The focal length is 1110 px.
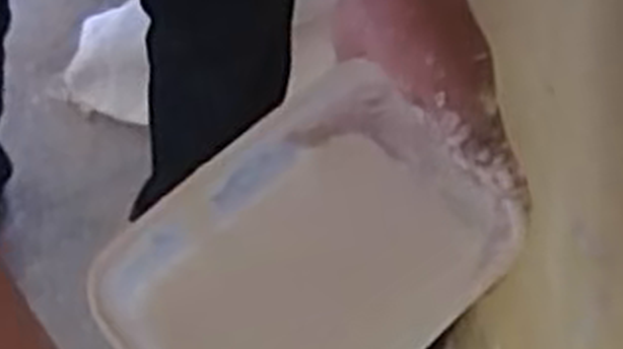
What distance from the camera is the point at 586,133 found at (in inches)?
22.96

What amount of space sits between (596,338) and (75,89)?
810 mm

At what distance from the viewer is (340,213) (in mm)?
517

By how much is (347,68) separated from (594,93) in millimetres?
141

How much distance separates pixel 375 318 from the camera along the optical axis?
0.49 meters

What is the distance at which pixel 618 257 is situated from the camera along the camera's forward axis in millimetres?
531

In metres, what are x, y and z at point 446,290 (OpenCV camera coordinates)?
(0.059, 0.051, 0.488)

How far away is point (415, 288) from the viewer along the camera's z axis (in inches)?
19.42

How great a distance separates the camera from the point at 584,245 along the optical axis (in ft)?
1.92

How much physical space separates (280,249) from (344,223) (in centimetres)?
3.2

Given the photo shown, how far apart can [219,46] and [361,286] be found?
0.31 m

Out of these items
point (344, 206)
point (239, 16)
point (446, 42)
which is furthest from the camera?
point (239, 16)

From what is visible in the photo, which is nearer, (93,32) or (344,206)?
(344,206)

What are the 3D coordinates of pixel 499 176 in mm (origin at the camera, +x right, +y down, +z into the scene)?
(79, 1, 470)

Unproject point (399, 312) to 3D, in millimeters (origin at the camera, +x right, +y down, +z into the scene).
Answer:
(38, 60, 489)

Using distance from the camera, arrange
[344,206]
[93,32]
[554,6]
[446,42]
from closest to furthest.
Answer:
[446,42]
[344,206]
[554,6]
[93,32]

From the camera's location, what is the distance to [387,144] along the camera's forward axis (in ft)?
1.73

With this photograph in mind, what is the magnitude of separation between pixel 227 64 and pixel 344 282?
299 millimetres

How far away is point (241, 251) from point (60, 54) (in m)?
0.84

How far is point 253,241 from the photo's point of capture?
1.683ft

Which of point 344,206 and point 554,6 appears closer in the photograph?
point 344,206

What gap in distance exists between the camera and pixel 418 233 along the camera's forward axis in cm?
50.8

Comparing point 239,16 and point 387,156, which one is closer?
point 387,156
